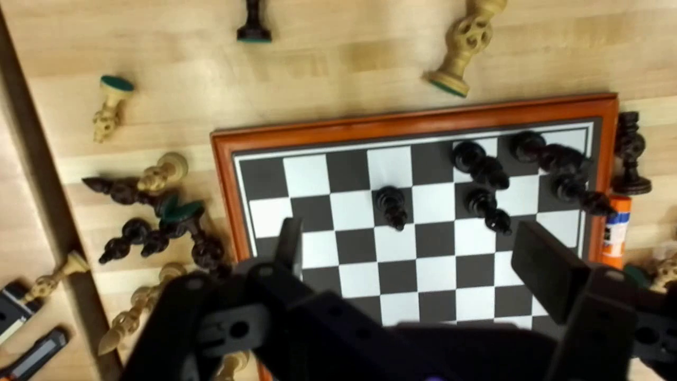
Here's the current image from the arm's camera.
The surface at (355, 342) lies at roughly 8.0 cm from the camera.
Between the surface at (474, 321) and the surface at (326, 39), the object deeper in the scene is the surface at (474, 321).
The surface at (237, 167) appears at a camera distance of 36.7 cm.
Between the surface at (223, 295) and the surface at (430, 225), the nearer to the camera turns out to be the surface at (223, 295).
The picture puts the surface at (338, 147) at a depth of 36.1 cm.
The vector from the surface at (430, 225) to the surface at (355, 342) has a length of 31.5 cm.
